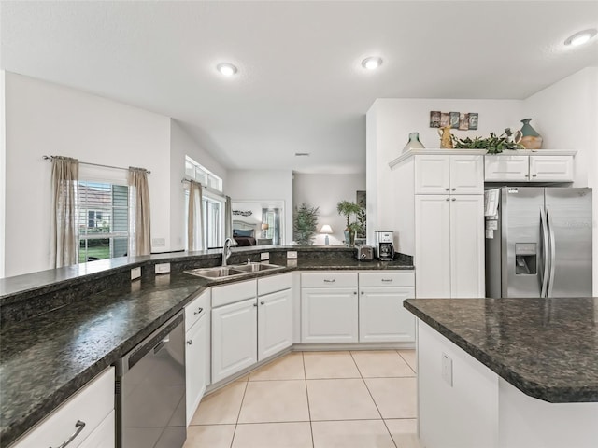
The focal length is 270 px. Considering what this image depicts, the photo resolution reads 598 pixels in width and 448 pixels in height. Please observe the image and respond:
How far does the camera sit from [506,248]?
2461mm

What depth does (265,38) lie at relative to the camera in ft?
6.85

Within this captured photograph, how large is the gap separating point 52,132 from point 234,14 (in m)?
2.42

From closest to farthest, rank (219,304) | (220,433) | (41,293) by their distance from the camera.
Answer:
(41,293), (220,433), (219,304)

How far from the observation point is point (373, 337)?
8.95 ft

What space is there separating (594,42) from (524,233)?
5.25ft

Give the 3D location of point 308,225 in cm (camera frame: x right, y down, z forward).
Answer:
(26, 4, 728)

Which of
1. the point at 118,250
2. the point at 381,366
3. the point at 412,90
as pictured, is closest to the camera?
the point at 381,366

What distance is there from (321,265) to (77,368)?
220 cm

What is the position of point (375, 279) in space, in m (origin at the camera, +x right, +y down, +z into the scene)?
(0.76, 0.56, 2.73)

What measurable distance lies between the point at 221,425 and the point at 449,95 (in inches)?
147

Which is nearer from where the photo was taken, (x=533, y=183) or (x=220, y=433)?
(x=220, y=433)

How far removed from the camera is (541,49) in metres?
2.25

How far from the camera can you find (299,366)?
248 cm

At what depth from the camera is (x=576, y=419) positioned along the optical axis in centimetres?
85

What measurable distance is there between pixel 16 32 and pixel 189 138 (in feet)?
7.71

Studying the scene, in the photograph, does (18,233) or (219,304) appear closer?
(219,304)

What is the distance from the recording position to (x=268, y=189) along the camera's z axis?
23.3 feet

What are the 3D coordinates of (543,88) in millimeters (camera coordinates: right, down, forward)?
(2582, -1437, 2877)

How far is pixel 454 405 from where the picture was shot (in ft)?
3.62

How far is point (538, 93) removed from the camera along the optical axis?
9.71ft

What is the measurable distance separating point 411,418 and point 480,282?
153 cm

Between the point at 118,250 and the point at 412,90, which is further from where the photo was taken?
the point at 118,250
